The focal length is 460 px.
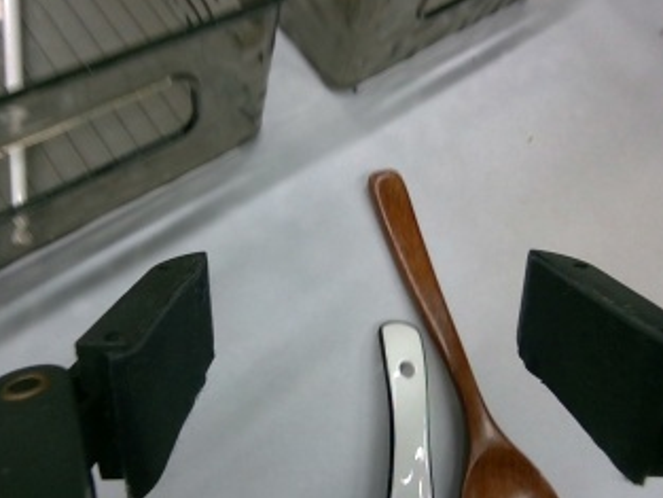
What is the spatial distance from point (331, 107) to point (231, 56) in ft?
0.262

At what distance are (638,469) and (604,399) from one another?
0.43 inches

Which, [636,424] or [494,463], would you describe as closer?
[636,424]

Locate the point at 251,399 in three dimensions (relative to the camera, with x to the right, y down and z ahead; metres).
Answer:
(-0.029, 0.054, 0.165)

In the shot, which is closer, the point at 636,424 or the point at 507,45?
the point at 636,424

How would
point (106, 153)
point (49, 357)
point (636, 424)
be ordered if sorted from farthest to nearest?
point (106, 153), point (49, 357), point (636, 424)

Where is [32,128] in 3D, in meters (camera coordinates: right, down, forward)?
(-0.074, -0.030, 0.113)

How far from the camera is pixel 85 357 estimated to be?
0.215ft

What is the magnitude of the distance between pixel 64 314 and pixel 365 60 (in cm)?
15.5

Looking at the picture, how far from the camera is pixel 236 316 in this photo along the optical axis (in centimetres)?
17.3

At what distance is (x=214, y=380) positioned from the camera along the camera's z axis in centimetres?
16.5

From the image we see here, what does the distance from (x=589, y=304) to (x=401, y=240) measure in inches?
4.58

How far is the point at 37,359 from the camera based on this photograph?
0.506ft

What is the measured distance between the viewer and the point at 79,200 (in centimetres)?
15.2

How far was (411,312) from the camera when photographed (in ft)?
0.622

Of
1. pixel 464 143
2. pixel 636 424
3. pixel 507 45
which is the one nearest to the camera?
pixel 636 424

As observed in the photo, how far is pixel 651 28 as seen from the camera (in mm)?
281

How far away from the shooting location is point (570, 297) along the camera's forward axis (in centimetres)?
8.4

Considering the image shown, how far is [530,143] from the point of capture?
232mm

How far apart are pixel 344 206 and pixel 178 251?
7.0cm

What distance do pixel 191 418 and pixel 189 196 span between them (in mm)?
85

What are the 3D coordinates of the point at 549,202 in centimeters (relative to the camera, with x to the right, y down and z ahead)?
(10.6, -2.3, 22.2)

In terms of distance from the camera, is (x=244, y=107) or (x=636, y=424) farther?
(x=244, y=107)
